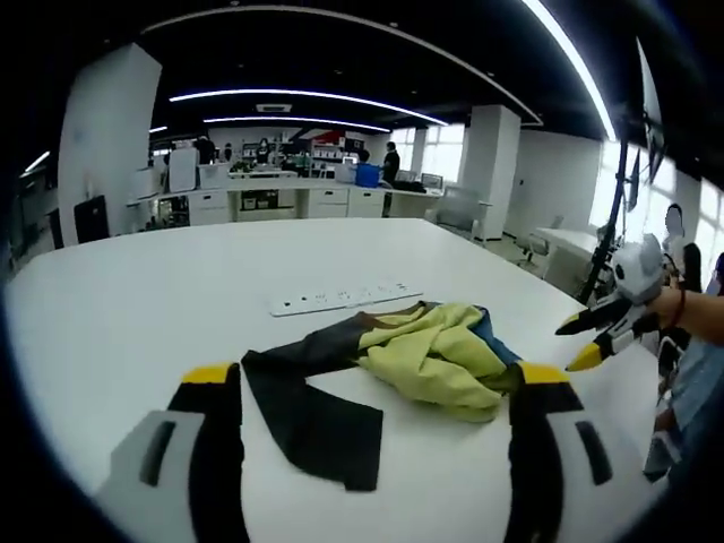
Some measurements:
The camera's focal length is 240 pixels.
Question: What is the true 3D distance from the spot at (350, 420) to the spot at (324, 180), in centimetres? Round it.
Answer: roughly 282 centimetres

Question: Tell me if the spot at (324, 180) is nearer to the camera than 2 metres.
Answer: nope

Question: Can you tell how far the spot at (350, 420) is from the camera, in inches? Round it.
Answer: roughly 8 inches

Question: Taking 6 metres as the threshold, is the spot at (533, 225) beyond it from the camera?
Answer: nope

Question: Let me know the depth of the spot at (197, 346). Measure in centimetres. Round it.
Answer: roughly 25 centimetres

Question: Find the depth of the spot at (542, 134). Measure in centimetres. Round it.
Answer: roughly 350 centimetres

